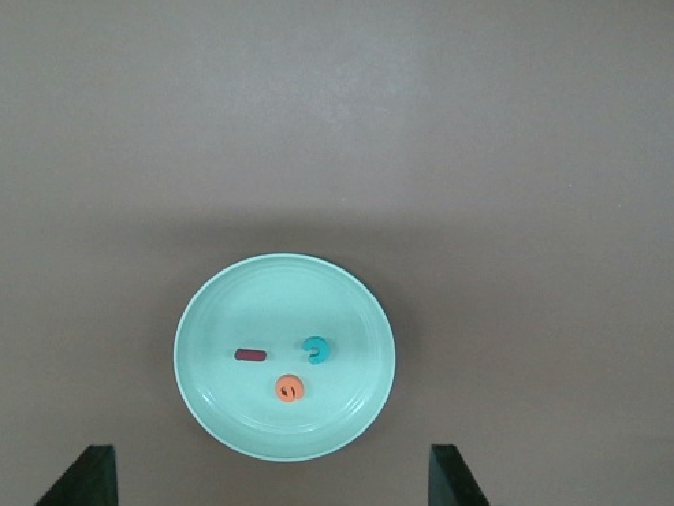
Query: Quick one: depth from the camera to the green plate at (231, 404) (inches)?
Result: 19.5
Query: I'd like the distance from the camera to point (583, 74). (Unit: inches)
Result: 18.1
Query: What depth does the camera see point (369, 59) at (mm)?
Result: 448
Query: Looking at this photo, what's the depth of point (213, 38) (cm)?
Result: 43.9
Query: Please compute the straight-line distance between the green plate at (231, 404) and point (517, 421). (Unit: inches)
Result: 10.8
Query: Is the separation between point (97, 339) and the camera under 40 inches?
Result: Yes
